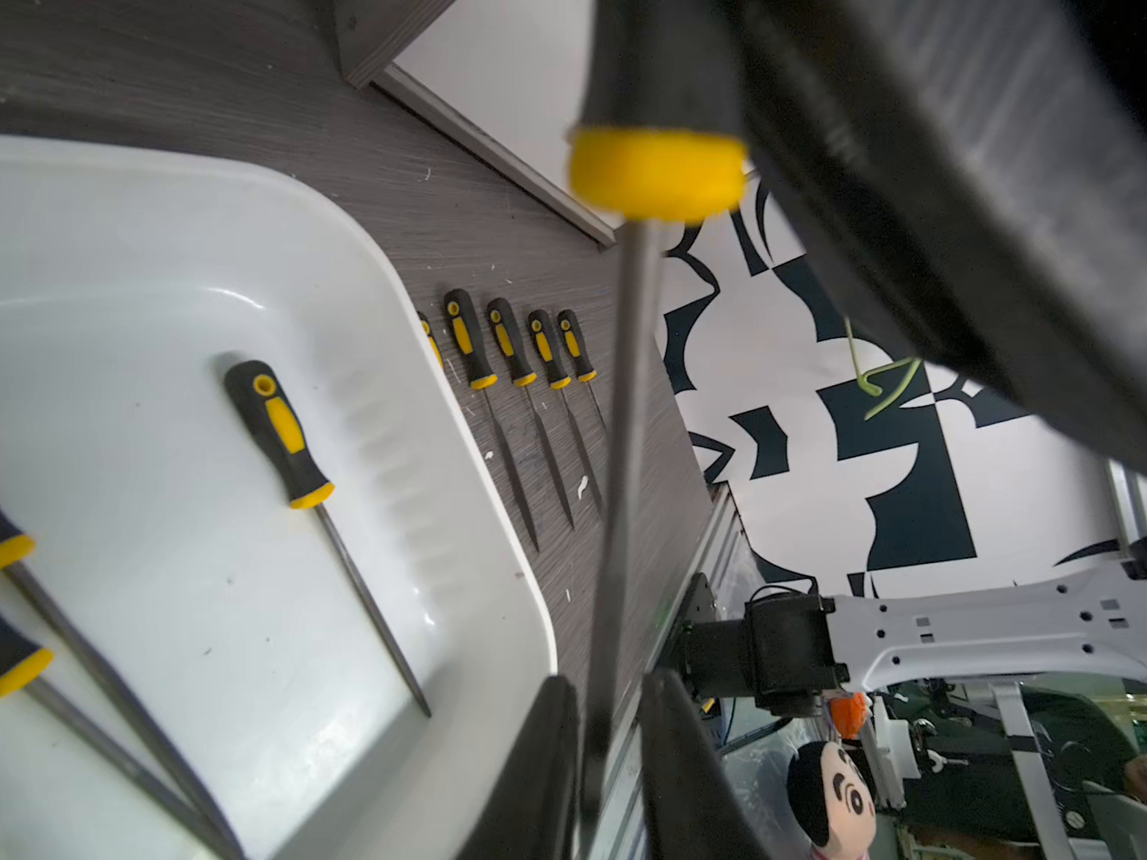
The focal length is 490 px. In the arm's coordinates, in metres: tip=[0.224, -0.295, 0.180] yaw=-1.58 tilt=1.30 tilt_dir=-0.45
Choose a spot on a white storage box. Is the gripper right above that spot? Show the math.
White storage box: at (112, 292)
Spot straight below the gripper: (205, 735)
Offset right in the picture ≈ -0.084 m
Offset up in the picture ≈ 0.123 m
Picture right, in the arm's axes = (cos(yaw), sin(yaw)) = (cos(-1.58), sin(-1.58)) = (-0.009, -1.000)
Picture up, in the arm's axes = (-sin(yaw), cos(yaw)) = (1.000, -0.009)
Move = offset right × picture right + offset up × picture up = -0.084 × (-0.009, -1.000) + 0.123 × (1.000, -0.009) = (0.124, 0.083) m
Goal = tip + move = (0.224, -0.295) + (0.124, 0.083) = (0.348, -0.212) m
Length of the move = √(0.124² + 0.083²) = 0.149 m
Lined up (within 0.02 m)? 0.149 ≥ 0.02, so no
